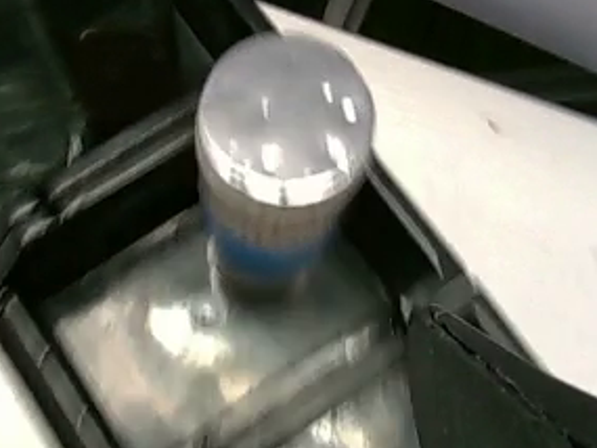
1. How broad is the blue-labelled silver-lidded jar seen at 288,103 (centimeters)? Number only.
5.4
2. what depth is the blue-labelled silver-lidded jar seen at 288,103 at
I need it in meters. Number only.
0.265
